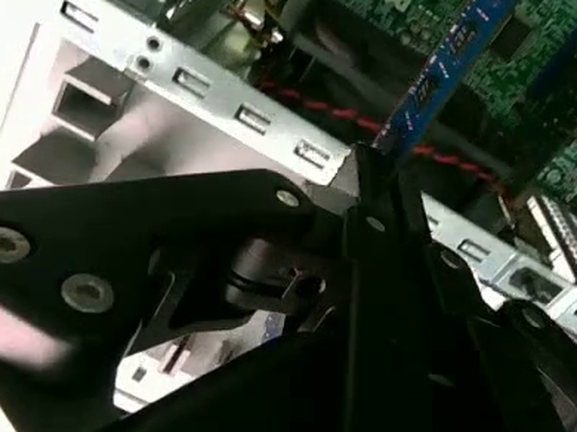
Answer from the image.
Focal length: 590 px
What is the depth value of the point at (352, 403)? Maybe 7.2 centimeters.
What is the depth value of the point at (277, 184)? Maybe 11.9 centimeters.
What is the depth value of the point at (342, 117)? Maybe 19.8 centimeters.
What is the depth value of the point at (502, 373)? Maybe 8.9 centimeters.
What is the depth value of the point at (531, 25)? Maybe 31.0 centimeters.
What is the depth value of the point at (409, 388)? Maybe 7.8 centimeters.
